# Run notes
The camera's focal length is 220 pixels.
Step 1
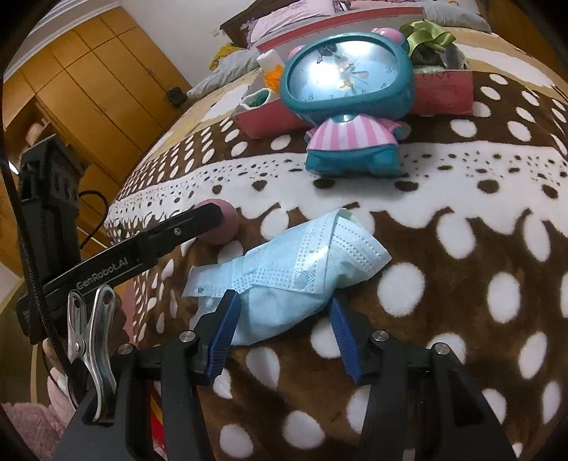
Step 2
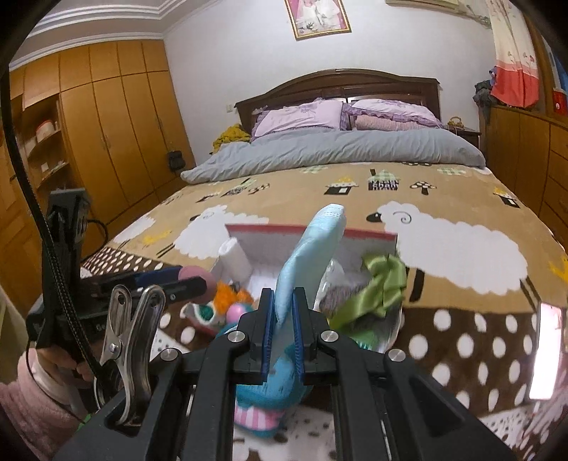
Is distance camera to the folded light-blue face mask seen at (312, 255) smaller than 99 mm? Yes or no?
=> No.
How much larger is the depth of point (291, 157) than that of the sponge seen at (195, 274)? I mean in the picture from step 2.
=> 786 mm.
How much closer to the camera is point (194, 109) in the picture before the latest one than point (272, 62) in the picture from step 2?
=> 819 mm.
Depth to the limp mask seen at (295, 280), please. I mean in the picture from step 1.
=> 110 mm.
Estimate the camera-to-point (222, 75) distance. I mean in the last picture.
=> 1918 mm.
